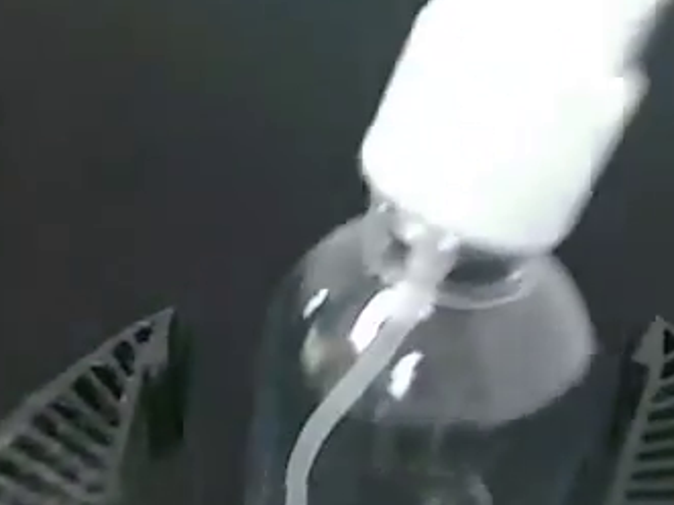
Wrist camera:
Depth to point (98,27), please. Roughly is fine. 13 inches.
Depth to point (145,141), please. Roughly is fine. 11 inches.
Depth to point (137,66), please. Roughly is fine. 12 inches.
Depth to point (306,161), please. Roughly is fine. 11 inches.
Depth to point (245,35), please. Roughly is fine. 13 inches.
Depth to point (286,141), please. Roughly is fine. 11 inches.
